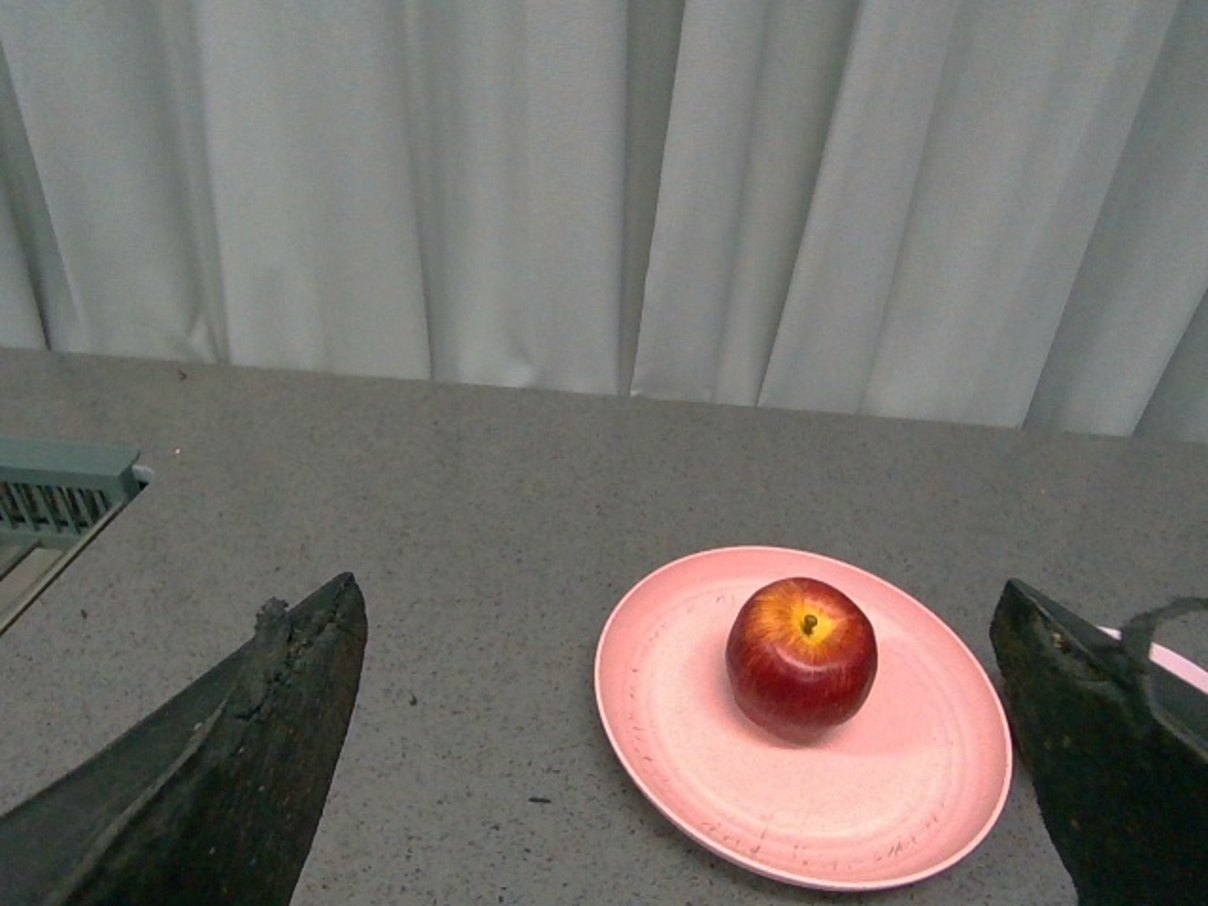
1. Pulled directly away from the camera, would the apple lead the way ahead of the greenish vented fixture?
no
2. If the apple stays put and the greenish vented fixture is nudged so they touch, which way is the greenish vented fixture nudged, right or left, as the camera sees it?
right
3. Which direction, left or right, should a viewer glance to move from the greenish vented fixture over to the apple in this picture?
right
4. Someone ordered these by distance from the lens, farthest first: the greenish vented fixture, then the apple. Is that correct or wrong?
correct
